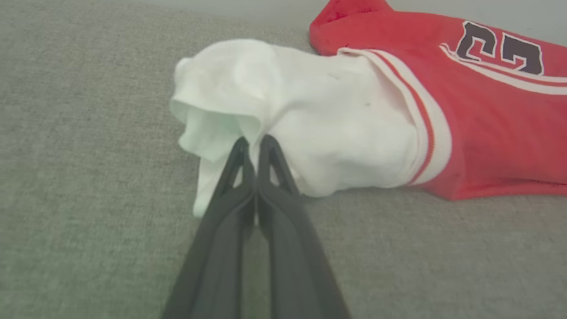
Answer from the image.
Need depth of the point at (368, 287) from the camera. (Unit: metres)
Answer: 0.131 metres.
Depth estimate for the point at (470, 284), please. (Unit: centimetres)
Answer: 14.3 centimetres.
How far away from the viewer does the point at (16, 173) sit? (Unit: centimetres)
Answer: 12.0 centimetres.
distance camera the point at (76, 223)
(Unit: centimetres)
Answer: 11.6 centimetres.
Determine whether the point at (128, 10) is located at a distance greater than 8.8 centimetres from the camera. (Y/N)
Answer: Y.
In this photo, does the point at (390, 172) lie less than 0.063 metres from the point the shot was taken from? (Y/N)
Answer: N.
